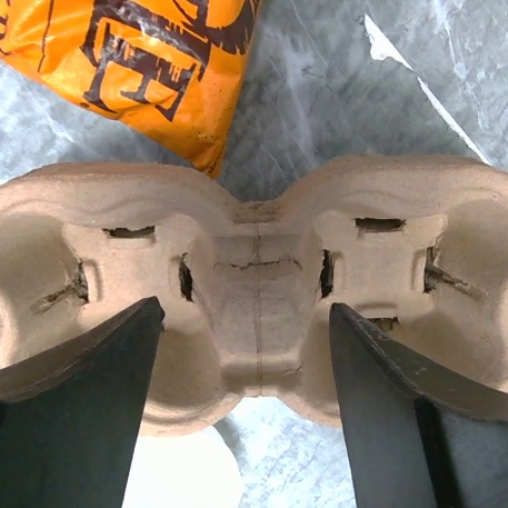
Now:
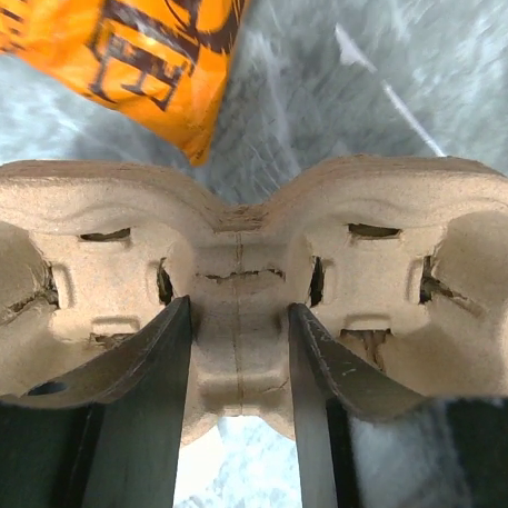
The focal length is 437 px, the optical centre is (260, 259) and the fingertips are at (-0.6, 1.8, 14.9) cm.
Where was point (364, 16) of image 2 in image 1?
[397, 4]
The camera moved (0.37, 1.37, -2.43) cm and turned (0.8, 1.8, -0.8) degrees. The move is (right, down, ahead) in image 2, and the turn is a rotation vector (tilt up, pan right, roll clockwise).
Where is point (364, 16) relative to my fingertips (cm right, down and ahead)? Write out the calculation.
In image 1: (397, 4)
Lens distortion: too large to triangulate
Depth ≈ 21.2 cm
Right of the camera ≈ 5.1 cm
Down from the camera ≈ -12.0 cm
From the fingertips = (right, down, depth) - fingertips = (5.1, -12.0, 21.2) - (-0.6, 1.8, 14.9) = (5.7, -13.8, 6.3) cm
If I closed now, would that point be between the fingertips? no
